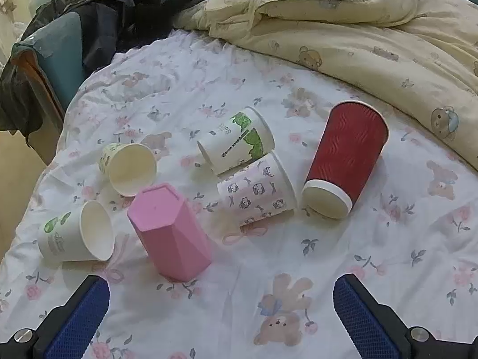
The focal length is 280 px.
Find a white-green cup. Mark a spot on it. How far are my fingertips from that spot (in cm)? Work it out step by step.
Where the fingertips would meet: at (223, 275), depth ≈ 12.9 cm
White-green cup: at (236, 140), depth ≈ 32.9 cm
Forward = object depth - fingertip depth = 32.9 - 12.9 = 20.0 cm
Right of the fingertips ≈ 1.8 cm
Down from the fingertips ≈ -10.7 cm
Total distance = √(forward² + right² + down²) = √(20.0² + 1.8² + (-10.7)²) = 22.8 cm
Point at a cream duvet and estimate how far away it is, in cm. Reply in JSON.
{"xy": [432, 50], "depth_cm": 39.1}
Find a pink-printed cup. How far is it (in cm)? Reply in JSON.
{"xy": [258, 195], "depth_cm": 27.3}
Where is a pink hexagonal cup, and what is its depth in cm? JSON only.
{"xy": [171, 235], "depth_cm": 22.5}
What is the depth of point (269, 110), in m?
0.442
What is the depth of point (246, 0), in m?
0.566
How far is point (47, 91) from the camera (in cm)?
50.3
